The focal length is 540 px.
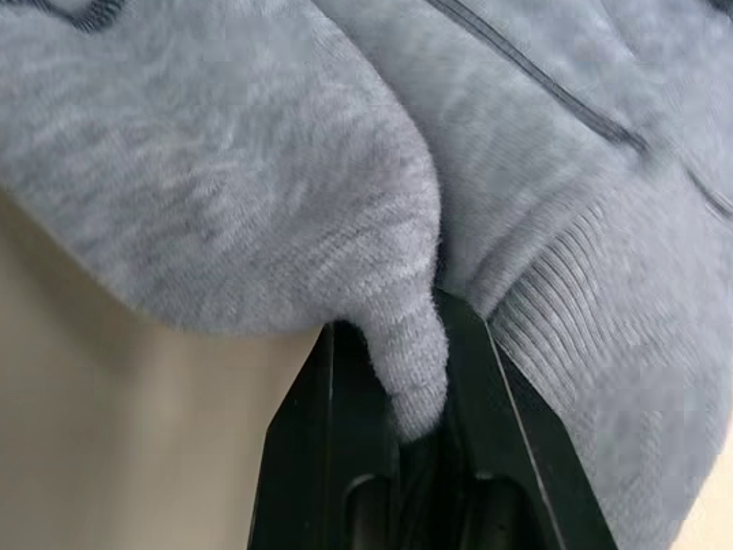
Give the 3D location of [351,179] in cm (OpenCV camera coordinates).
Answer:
(-0.2, -1.3, 7.1)

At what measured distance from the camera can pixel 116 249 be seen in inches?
2.92

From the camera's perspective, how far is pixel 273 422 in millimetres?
61

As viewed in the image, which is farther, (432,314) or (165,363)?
(165,363)

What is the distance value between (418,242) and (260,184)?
0.080 ft

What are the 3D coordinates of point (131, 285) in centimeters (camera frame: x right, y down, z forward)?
(-3.3, 0.2, 7.6)

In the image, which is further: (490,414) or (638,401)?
(638,401)

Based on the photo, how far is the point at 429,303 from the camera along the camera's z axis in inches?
2.60

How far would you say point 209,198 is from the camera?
0.241 ft

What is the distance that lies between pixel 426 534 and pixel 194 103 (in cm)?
6.9

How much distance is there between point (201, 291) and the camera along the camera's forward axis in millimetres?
73

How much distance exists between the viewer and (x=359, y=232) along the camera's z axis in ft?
0.216

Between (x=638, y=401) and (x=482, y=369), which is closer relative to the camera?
(x=482, y=369)

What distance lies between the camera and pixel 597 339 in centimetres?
8.8

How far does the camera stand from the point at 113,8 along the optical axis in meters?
0.086

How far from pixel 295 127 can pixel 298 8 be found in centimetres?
2.4

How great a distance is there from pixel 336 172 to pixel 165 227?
0.96 inches

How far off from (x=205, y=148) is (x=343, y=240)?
2.8 cm

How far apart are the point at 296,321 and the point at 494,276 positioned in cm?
3.2

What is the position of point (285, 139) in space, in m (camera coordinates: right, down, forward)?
(-0.012, -0.020, 0.077)

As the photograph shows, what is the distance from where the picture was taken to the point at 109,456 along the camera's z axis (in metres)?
0.099
